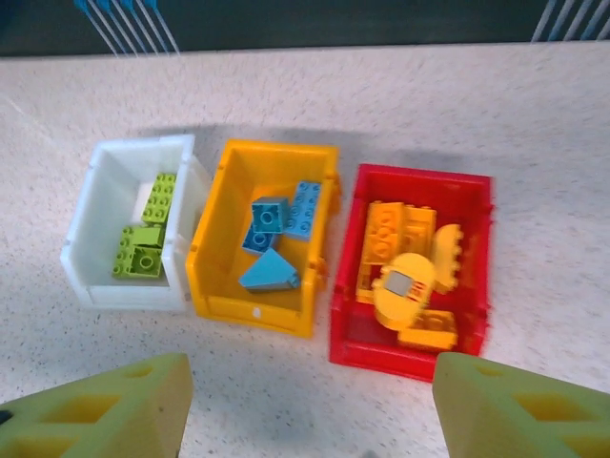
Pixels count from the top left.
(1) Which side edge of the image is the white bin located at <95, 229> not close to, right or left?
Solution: Right.
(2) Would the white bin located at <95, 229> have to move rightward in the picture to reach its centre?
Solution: Yes.
